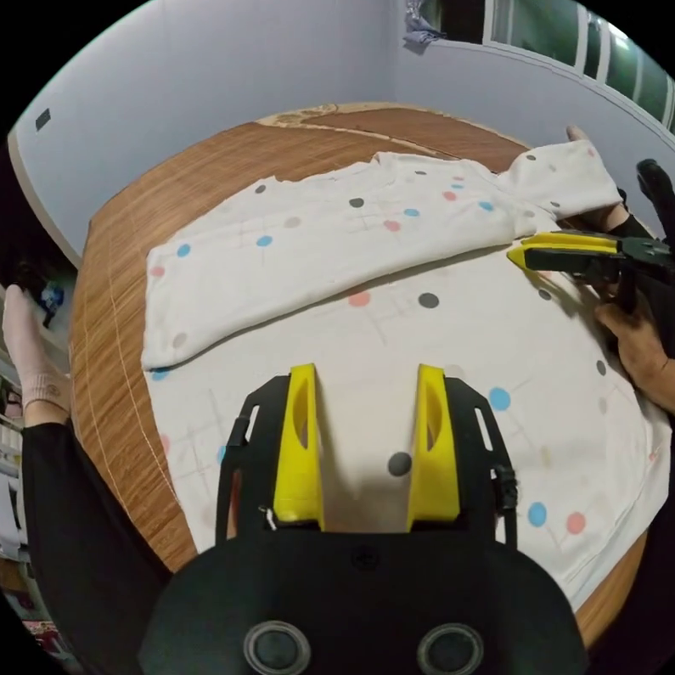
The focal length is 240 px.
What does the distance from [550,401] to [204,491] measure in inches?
13.90

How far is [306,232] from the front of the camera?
33.1 centimetres

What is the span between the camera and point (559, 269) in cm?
21.8

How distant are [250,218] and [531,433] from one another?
19.24 inches

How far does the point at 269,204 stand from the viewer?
39.6 centimetres

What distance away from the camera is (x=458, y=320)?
24.0 cm

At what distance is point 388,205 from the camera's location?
35.3 centimetres

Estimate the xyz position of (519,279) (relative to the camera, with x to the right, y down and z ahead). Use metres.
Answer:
(0.243, -0.088, 0.266)

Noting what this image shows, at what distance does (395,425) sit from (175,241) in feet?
1.43

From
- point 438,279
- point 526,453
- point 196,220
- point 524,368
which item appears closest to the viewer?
point 526,453

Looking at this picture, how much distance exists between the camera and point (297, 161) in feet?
1.75

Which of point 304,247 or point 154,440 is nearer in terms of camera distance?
point 154,440

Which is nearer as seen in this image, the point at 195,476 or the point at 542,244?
the point at 195,476

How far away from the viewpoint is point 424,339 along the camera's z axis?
0.23m

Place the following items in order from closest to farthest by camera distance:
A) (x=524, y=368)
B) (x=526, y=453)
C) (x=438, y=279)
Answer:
(x=526, y=453)
(x=524, y=368)
(x=438, y=279)

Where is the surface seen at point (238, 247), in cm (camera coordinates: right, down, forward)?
(-14.5, -13.2, 32.7)

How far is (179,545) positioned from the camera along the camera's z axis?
14.7 centimetres

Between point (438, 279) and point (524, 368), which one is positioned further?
point (438, 279)

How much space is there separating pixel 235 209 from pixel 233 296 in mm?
236

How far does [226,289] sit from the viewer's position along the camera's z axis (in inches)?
11.13

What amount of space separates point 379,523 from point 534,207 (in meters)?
0.59

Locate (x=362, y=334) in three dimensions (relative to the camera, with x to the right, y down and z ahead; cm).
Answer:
(2.5, -0.3, 24.0)

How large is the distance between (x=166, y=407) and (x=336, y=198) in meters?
0.40
